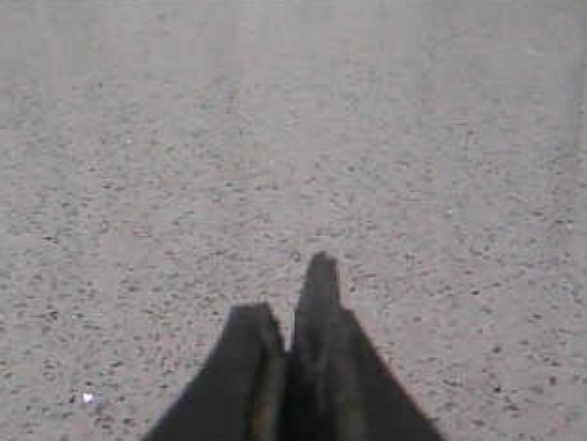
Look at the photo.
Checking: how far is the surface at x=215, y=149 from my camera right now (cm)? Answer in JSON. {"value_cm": 44}
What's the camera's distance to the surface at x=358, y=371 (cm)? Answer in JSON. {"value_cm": 10}
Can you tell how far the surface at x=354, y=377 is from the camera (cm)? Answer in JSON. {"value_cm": 10}
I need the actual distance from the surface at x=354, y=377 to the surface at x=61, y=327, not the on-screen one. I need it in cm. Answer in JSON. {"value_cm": 22}
